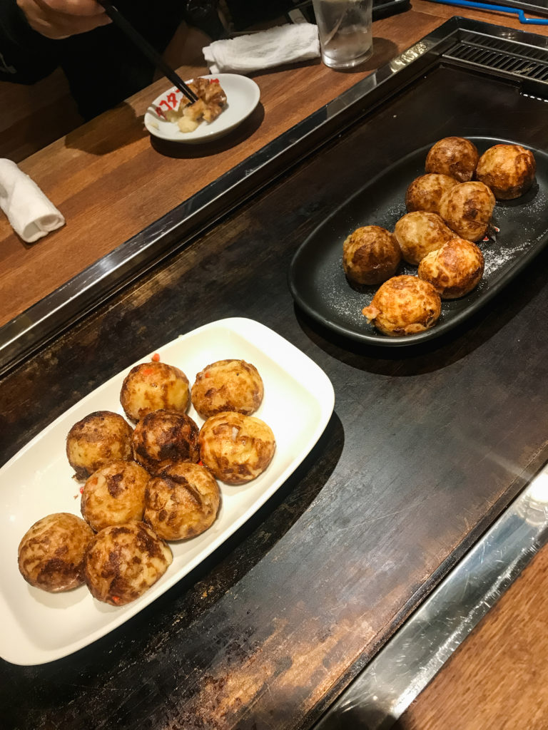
Estimate the camera's range to the pile of takoyaki at (x=150, y=478). Answer in millimeters.
The depth is 427 millimetres.
For this image, determine the depth of the takoyaki ball at (x=125, y=562). Answer in millimeters.
Its depth is about 390 millimetres.
In terms of depth, which comes first from the camera: the point at (x=151, y=162) or the point at (x=23, y=334)?
The point at (x=23, y=334), by the look of it.
960 millimetres: is the small white dish at (x=205, y=130) farther than that from the camera? Reply YES or NO.
NO
I'd like the distance from the camera to the point at (x=172, y=427). Answer in millimeters.
429 millimetres from the camera.
How far away does the point at (x=400, y=494) sit from the point where this was shot (millimeters)?
422 millimetres or so.
